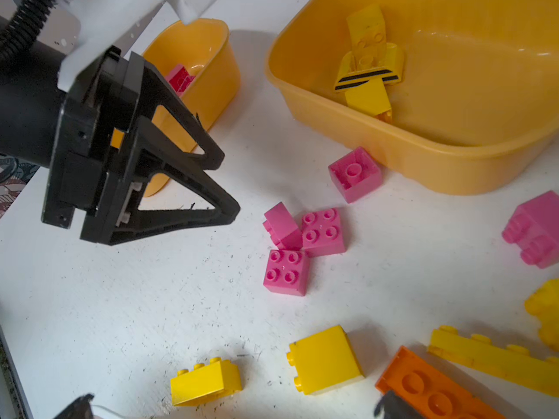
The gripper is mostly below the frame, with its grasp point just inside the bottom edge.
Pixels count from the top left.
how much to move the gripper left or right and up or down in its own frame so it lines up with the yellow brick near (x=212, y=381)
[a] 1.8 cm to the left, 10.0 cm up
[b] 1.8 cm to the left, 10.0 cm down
[b]
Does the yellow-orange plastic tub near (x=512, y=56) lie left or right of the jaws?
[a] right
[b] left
[a]
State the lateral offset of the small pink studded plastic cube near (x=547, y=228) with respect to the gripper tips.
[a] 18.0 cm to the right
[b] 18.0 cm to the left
[a]
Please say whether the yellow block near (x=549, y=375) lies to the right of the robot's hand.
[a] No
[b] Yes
[b]
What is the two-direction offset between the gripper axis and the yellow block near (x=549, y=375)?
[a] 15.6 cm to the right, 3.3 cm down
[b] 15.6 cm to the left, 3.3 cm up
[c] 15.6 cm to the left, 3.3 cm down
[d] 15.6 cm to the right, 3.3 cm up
[a]
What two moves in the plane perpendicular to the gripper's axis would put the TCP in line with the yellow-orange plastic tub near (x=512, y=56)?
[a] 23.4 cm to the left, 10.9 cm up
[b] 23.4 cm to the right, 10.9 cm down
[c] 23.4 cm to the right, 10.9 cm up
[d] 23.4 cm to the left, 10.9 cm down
[c]
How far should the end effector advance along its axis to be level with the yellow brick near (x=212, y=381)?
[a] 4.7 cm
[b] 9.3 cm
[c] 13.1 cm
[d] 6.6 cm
[b]
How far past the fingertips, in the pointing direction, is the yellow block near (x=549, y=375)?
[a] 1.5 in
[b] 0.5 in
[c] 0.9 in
[a]
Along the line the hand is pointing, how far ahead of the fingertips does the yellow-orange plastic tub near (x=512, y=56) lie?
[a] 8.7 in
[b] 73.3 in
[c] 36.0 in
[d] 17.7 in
[a]
